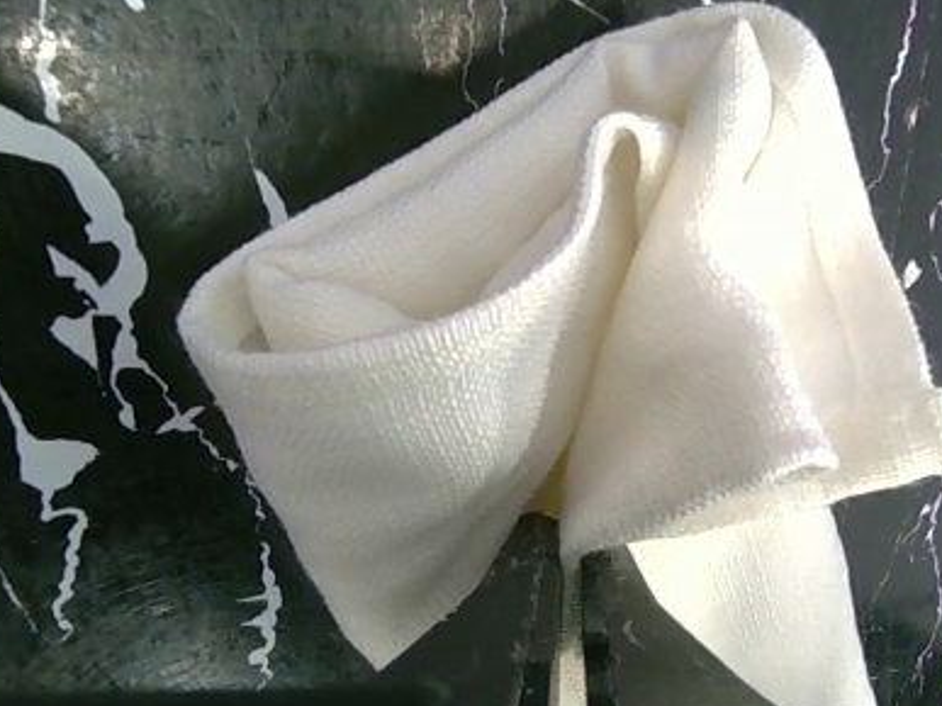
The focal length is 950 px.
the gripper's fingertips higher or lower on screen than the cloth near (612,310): Lower.
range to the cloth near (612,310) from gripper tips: 0.04 m.
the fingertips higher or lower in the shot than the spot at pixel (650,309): Lower.
